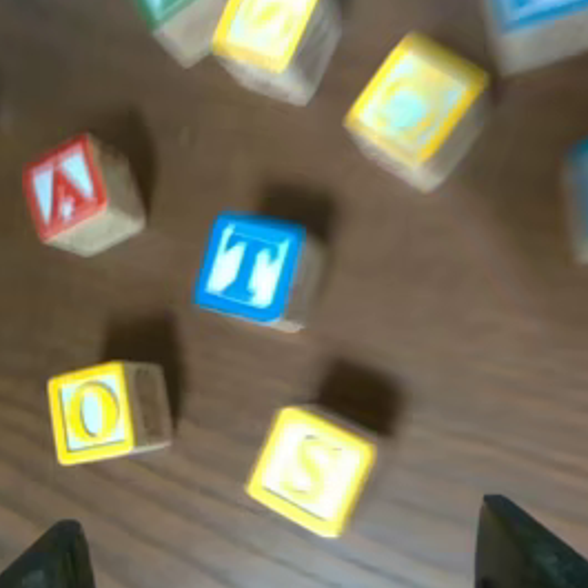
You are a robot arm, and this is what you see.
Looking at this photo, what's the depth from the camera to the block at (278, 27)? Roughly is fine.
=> 23 cm.
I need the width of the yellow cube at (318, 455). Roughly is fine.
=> 3 cm.
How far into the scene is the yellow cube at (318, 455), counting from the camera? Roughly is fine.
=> 21 cm.
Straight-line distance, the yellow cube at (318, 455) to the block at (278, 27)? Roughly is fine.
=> 14 cm.
